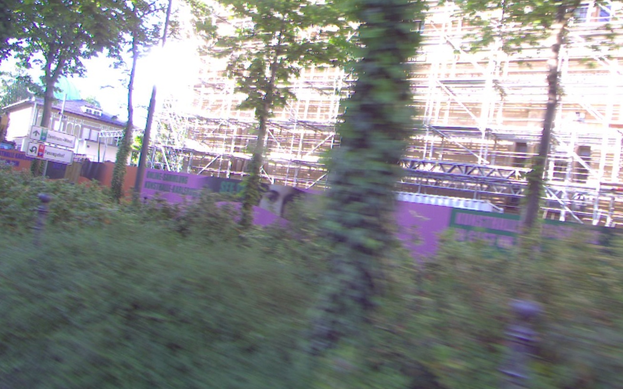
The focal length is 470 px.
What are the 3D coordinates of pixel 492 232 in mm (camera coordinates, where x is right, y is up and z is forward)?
(3581, -730, 8867)

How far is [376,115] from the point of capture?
2.85 m

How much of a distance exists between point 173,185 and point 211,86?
15721 millimetres

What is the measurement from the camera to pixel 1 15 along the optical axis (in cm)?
665

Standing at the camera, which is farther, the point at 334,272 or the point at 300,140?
the point at 300,140

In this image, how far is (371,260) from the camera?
2704mm

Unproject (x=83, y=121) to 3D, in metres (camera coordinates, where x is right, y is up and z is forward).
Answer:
(-33.33, 10.35, 74.03)

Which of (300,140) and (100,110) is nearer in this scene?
(300,140)

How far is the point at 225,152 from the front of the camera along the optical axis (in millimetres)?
28618

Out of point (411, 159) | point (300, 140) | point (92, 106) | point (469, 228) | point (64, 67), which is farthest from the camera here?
point (92, 106)

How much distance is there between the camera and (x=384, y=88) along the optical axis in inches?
107

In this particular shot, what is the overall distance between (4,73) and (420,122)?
624 cm

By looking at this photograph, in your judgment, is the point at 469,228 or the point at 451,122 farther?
the point at 451,122

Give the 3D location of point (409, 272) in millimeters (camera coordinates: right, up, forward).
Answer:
(981, -744, 4565)

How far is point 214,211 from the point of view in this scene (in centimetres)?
820

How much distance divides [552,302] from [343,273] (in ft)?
8.67

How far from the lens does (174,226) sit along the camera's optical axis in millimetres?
7155

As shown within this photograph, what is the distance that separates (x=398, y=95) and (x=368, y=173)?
0.51 metres

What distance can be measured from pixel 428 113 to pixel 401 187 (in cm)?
46

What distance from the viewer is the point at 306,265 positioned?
575cm

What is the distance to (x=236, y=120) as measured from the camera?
28.2 metres

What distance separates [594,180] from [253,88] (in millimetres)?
14958

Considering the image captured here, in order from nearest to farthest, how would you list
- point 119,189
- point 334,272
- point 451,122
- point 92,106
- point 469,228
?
point 334,272
point 469,228
point 119,189
point 451,122
point 92,106
